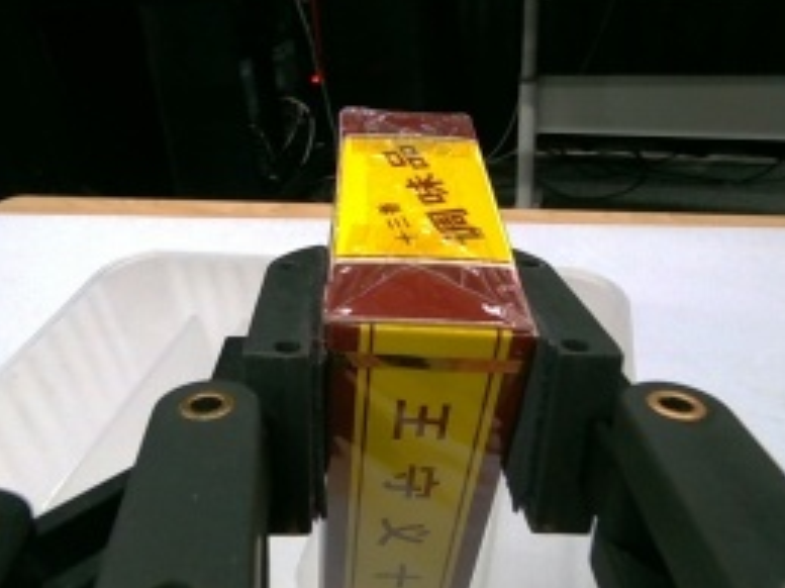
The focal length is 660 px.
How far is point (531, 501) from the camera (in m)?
0.083
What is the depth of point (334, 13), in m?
1.898
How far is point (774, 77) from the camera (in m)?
1.534
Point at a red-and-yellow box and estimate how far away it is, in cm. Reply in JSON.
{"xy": [428, 322], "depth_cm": 7.8}
